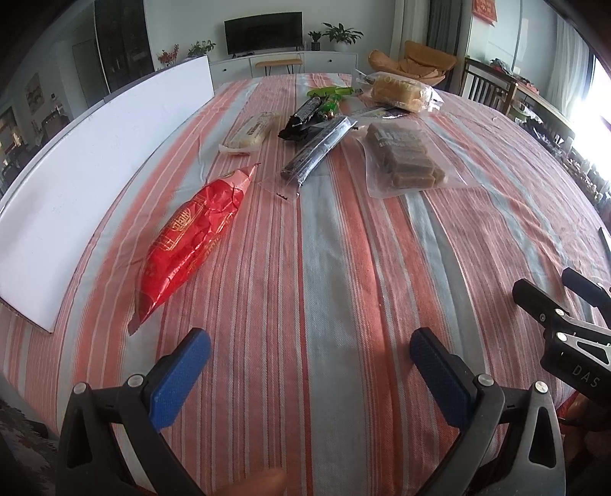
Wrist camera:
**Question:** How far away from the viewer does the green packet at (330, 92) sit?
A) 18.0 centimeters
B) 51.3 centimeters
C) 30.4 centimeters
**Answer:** C) 30.4 centimeters

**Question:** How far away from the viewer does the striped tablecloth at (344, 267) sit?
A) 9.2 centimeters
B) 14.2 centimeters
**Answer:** B) 14.2 centimeters

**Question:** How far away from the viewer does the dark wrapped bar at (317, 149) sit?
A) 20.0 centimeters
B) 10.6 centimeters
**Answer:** A) 20.0 centimeters

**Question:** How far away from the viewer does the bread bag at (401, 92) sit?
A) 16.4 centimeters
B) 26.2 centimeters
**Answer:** B) 26.2 centimeters

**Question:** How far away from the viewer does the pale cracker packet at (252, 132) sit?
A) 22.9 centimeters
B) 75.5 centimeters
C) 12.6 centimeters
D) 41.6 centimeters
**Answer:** A) 22.9 centimeters

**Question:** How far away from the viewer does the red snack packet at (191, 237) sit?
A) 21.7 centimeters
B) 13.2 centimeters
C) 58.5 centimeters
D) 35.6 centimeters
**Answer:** B) 13.2 centimeters

